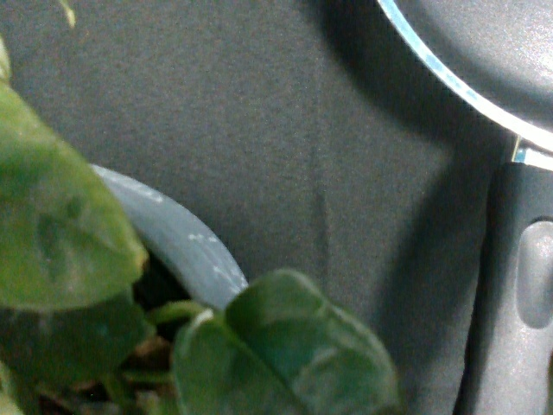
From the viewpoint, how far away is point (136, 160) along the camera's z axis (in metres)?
0.23

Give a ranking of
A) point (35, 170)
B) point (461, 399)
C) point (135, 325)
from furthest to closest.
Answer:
point (461, 399), point (135, 325), point (35, 170)

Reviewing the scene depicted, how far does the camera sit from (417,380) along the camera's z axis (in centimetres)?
22.6

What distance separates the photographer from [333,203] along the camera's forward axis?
0.23 metres

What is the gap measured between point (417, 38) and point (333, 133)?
0.181ft

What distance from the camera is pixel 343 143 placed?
8.95 inches

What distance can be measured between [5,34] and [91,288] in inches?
8.26

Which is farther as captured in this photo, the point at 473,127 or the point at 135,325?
the point at 473,127

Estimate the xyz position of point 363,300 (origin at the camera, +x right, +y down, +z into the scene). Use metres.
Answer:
(0.037, 0.040, 0.227)

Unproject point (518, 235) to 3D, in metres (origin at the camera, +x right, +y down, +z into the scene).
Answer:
(0.083, 0.009, 0.183)

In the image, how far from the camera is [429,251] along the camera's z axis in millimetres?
227

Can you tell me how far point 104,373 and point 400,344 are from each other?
159mm

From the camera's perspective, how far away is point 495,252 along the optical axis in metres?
0.18

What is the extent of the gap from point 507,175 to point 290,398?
0.503 ft

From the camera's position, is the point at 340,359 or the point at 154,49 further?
the point at 154,49

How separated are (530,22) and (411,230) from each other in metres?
0.10

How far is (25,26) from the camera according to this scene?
0.23 meters

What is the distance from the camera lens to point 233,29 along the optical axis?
0.23 metres

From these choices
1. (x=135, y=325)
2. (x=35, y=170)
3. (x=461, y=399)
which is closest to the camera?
(x=35, y=170)

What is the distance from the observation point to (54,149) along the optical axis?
0.06 m

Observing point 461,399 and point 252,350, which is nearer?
point 252,350

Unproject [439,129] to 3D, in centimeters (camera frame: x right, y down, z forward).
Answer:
(6.9, -3.4, 22.6)
